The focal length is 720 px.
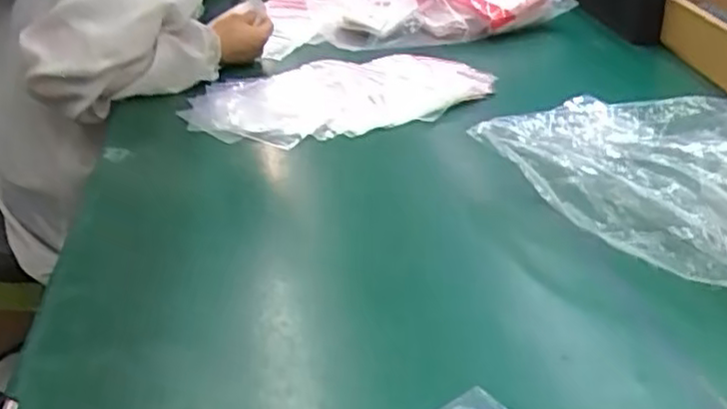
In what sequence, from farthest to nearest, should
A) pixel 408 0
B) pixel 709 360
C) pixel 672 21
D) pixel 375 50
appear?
pixel 408 0
pixel 375 50
pixel 672 21
pixel 709 360

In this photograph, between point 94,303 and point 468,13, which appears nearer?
point 94,303

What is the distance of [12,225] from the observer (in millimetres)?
1141

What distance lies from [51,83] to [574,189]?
0.639 m

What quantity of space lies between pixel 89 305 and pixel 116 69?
0.438 meters

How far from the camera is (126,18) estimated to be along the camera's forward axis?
89.0 centimetres

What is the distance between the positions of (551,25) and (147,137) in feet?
2.220

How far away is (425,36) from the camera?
121.5 centimetres

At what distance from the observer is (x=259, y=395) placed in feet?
1.599

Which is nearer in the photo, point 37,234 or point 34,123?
point 34,123

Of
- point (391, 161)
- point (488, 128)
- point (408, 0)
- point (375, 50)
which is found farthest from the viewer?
point (408, 0)

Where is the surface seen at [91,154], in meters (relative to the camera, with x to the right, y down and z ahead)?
(-0.394, -0.073, 1.040)

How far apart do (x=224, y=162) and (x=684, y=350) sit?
1.822 ft

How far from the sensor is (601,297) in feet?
1.881

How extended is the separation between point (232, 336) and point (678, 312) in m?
0.341

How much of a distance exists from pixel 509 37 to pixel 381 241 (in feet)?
1.809

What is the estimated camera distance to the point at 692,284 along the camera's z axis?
22.20 inches

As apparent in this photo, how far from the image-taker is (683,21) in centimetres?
102.3

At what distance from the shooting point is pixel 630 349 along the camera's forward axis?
53.8 cm

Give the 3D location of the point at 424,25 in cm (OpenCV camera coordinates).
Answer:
(10.3, -29.9, 120.1)

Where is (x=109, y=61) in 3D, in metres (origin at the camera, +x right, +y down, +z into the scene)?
(-0.315, -0.178, 0.892)

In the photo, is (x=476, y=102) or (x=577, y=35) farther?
(x=577, y=35)

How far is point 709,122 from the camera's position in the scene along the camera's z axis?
0.770 metres
